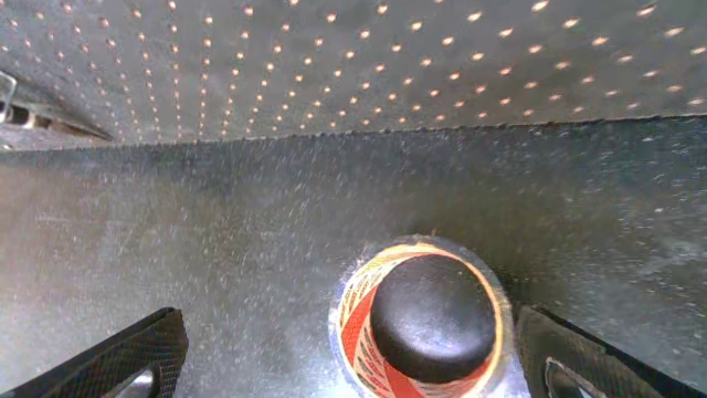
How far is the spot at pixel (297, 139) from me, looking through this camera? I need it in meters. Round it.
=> I'd say 0.29 meters.
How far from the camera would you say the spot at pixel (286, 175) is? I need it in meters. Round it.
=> About 0.29 meters.
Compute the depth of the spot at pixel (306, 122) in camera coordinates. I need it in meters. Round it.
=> About 0.27 meters from the camera.
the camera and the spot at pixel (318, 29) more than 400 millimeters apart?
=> Nope
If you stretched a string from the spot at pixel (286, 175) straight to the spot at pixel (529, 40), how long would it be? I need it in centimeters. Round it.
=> roughly 19 centimeters
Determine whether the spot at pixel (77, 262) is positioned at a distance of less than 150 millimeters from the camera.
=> Nope
